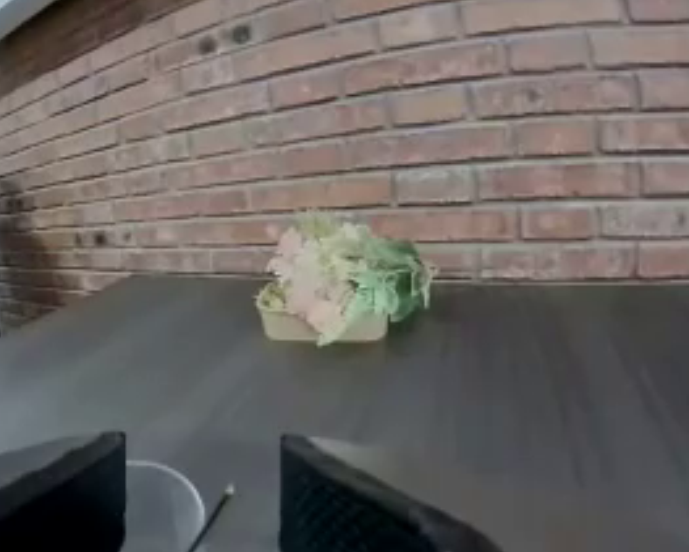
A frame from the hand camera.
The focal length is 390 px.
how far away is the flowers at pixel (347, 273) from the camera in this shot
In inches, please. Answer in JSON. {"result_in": 18.5}
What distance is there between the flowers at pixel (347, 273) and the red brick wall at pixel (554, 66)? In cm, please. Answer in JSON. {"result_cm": 41.0}
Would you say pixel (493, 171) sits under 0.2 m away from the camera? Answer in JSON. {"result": false}
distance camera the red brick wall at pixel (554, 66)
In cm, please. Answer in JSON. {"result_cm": 51.7}
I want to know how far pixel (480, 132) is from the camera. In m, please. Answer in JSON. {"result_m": 0.570}
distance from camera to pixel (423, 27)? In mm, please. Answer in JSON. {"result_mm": 536}
